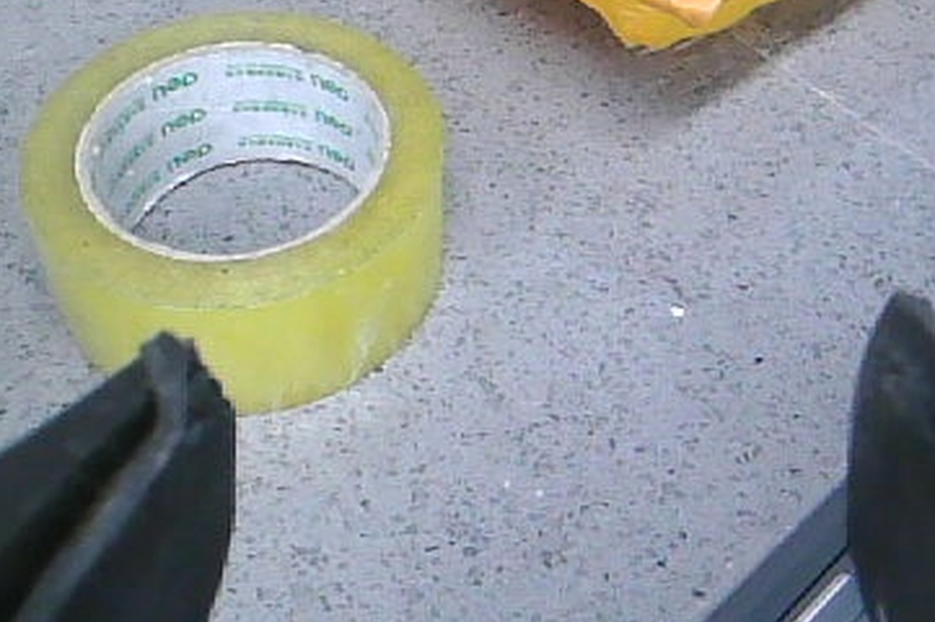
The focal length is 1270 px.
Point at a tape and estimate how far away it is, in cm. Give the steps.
Location: (288, 320)
Opposite edges: (27, 212), (441, 212)
Span in the image = 441 − 27 = 414 px
Physical span ≈ 10.5 cm
Distance = focal length × physical span ÷ span in the image = 1270 × 10.5 ÷ 414 = 32.2 cm
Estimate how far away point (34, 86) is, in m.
0.422
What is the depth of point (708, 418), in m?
0.349
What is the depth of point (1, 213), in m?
0.385
